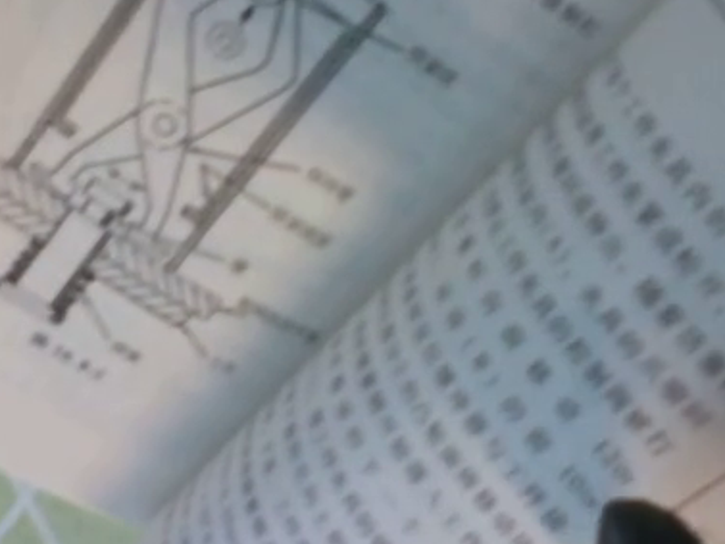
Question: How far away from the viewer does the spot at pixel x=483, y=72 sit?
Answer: 16.3 cm from the camera.

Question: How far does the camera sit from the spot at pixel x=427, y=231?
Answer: Somewhere near 17.3 cm.

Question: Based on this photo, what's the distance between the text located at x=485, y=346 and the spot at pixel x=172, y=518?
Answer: The distance is about 6.8 cm.

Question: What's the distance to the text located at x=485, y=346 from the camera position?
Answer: The camera is 15.4 cm from the text located at x=485, y=346.

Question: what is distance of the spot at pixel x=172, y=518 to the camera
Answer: Depth: 19.1 cm.

